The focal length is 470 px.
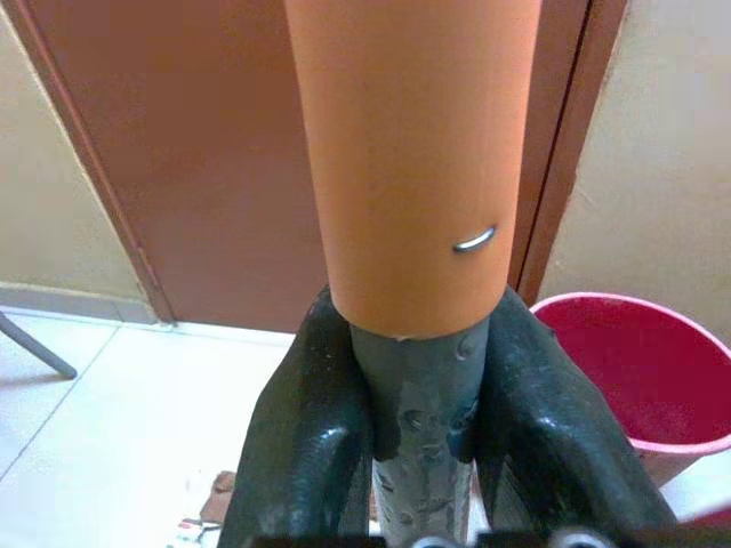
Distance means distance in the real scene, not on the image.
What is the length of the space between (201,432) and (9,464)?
1.138 ft

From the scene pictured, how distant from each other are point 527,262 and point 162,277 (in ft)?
2.38

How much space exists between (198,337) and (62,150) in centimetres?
45.1

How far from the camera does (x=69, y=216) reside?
903 millimetres

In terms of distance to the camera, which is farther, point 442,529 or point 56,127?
point 56,127

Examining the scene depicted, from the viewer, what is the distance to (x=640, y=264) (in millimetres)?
775

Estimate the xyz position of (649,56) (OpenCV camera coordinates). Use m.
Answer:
(0.345, -0.270, 0.569)

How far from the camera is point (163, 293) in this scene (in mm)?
993

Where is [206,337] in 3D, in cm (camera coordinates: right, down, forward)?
(-36.4, 14.0, 103.1)

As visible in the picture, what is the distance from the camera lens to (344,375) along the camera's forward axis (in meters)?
0.07

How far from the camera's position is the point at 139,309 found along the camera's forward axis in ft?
3.39

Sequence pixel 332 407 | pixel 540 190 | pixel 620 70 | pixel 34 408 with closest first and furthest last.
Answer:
pixel 332 407, pixel 620 70, pixel 540 190, pixel 34 408

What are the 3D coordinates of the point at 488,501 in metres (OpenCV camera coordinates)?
(0.018, 0.035, 0.071)

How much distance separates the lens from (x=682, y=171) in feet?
2.15

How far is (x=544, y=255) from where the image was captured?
805 mm

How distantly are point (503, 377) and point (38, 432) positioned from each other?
3.573 feet

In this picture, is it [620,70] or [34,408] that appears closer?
[620,70]

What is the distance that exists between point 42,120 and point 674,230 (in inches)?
41.14

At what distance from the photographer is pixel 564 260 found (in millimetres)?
800

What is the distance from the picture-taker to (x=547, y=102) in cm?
62.8

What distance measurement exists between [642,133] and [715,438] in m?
0.43

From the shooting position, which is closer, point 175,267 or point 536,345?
point 536,345

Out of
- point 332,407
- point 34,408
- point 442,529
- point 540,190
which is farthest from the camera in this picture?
point 34,408
